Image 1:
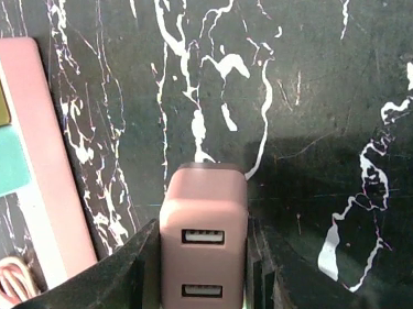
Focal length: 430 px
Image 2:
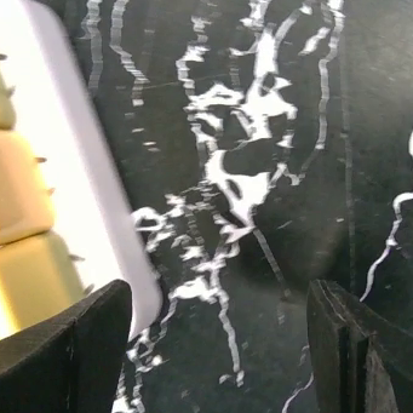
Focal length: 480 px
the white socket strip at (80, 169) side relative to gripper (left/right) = left
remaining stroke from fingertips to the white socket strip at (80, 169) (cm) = 5.7
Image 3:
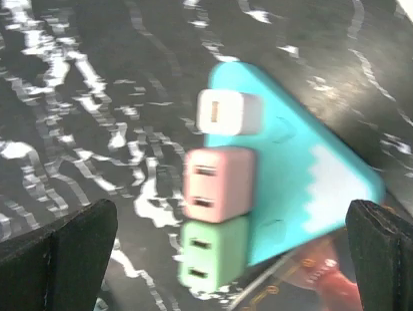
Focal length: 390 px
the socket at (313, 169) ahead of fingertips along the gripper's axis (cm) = 6.7
